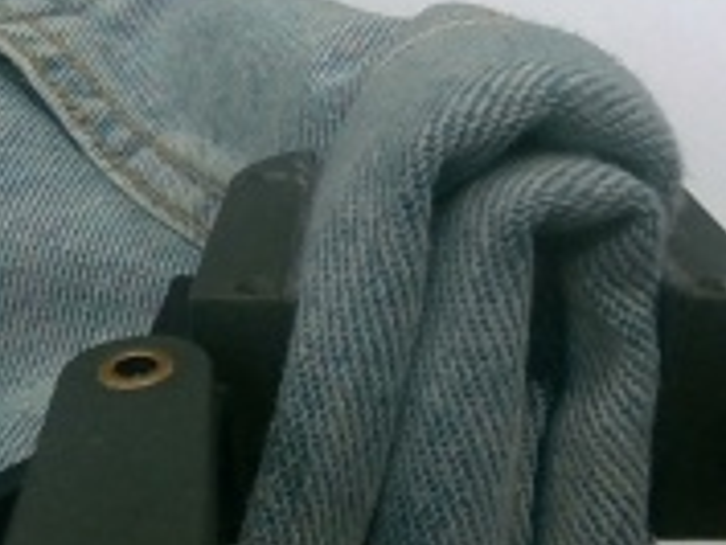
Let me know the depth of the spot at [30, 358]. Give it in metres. 0.110 m
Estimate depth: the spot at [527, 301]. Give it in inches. 3.0 in
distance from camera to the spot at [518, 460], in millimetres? 78 mm
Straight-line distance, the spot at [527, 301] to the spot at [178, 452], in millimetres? 32 mm
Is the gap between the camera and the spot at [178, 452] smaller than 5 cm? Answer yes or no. no
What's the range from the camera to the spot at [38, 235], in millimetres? 112 mm
